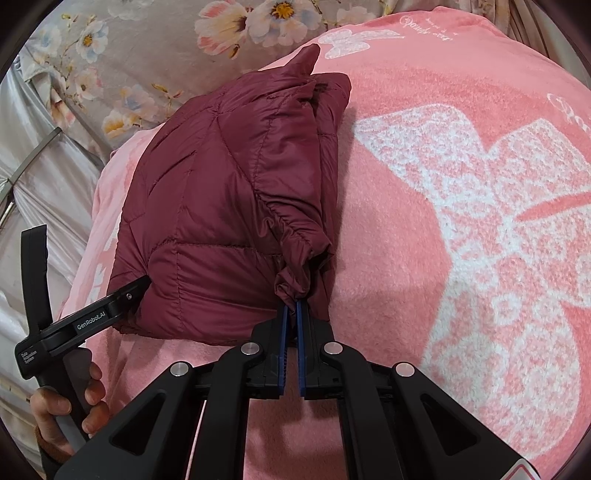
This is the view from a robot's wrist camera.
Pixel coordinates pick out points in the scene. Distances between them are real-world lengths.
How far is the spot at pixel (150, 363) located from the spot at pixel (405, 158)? 0.268 meters
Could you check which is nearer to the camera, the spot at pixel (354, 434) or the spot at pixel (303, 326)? the spot at pixel (354, 434)
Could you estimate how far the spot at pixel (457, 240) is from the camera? 0.101 meters
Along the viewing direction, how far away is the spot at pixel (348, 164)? 0.164 meters
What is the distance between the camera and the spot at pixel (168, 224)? 0.137 meters
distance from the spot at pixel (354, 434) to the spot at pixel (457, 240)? 0.106 meters
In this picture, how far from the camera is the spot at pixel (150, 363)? 0.155 meters
